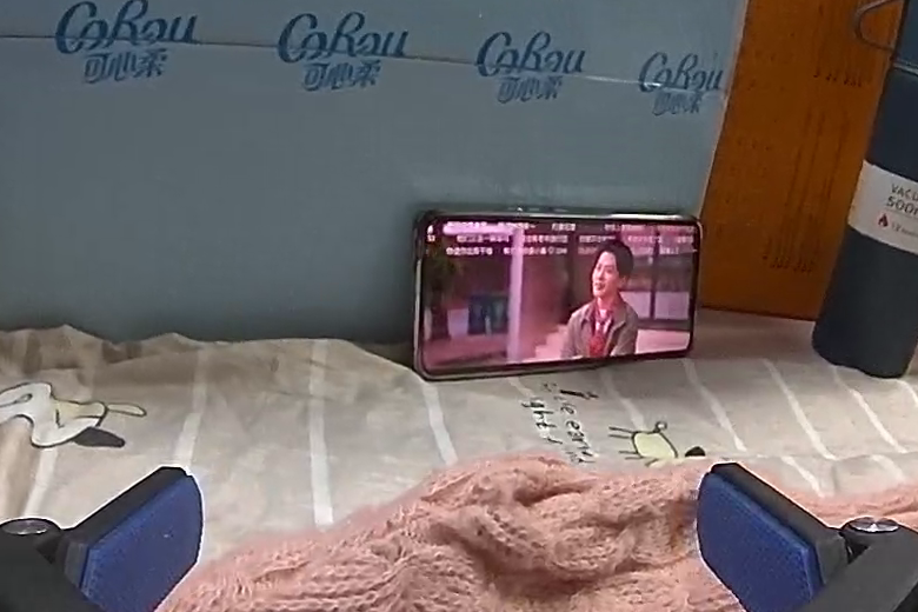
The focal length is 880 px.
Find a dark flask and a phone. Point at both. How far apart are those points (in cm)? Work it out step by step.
Dark flask: at (915, 185), depth: about 43.2 cm
Phone: at (554, 303), depth: about 40.8 cm
Offset in the image plane: about 21.3 cm
Depth offset = 43.2 - 40.8 = 2.4 cm
Total distance = sqrt(offset in the image plane^2 + depth offset^2) = sqrt(21.3^2 + 2.4^2) = 21.4 cm
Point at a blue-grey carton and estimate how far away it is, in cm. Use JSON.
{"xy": [239, 19], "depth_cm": 32.0}
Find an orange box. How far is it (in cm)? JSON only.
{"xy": [838, 90], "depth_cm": 49.2}
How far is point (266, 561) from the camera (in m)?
0.18
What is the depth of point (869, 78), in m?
0.49
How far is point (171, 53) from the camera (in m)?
0.31
